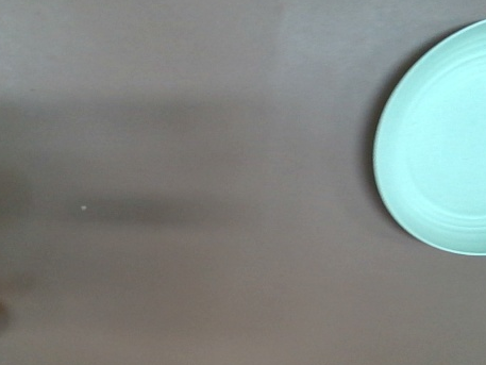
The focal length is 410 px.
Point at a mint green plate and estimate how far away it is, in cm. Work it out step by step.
Pixel: (463, 140)
Endpoints: (462, 29), (462, 253)
Span in pixels = 253 - 29 = 224 px
Physical span ~ 21.6 cm
Depth = focal length * physical span / span in pixels = 410 * 21.6 / 224 = 39.5 cm
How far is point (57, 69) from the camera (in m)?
0.43
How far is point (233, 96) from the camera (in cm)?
42.1
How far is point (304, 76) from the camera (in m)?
0.41
